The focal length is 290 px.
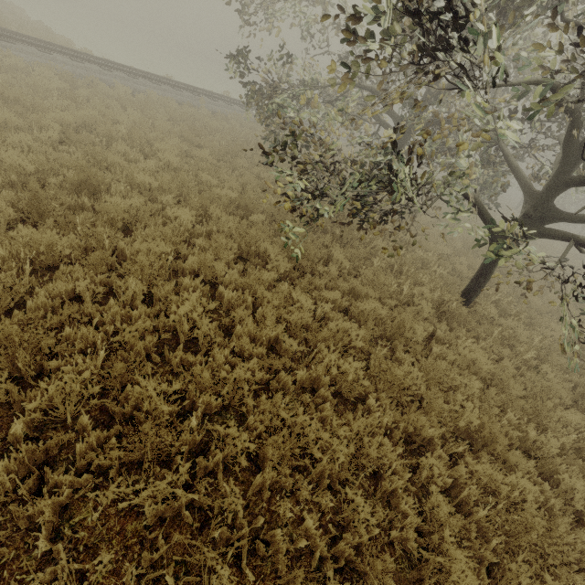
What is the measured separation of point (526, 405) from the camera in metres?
5.38

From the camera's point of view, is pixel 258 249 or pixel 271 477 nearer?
pixel 271 477

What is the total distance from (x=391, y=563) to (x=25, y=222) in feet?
24.6

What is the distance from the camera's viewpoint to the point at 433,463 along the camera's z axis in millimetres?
3982

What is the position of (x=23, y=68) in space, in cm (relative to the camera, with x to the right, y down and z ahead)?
(-1041, -868, 1131)

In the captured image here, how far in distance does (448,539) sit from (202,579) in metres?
2.46

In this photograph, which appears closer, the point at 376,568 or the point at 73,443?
the point at 376,568

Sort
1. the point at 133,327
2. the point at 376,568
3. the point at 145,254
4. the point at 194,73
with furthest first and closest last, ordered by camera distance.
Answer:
the point at 194,73 → the point at 145,254 → the point at 133,327 → the point at 376,568

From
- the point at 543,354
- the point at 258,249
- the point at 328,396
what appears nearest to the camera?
the point at 328,396

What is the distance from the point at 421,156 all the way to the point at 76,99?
1191 centimetres

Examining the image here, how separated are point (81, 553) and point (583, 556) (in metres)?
5.66

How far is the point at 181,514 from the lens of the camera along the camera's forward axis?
2857mm

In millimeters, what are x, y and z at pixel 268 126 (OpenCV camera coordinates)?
(-879, -6018, 10609)

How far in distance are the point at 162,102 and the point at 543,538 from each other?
62.0ft

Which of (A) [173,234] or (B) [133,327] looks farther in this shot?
(A) [173,234]

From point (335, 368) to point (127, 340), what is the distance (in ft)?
9.27

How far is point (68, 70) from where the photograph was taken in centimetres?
1277

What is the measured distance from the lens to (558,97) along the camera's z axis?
3.38 meters

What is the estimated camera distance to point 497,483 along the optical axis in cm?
379

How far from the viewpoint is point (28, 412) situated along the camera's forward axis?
2877 mm

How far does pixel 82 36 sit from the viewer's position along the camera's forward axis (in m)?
30.8

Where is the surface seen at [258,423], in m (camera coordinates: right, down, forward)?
(-0.41, 1.57, 3.51)

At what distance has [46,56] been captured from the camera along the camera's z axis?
12.9 meters
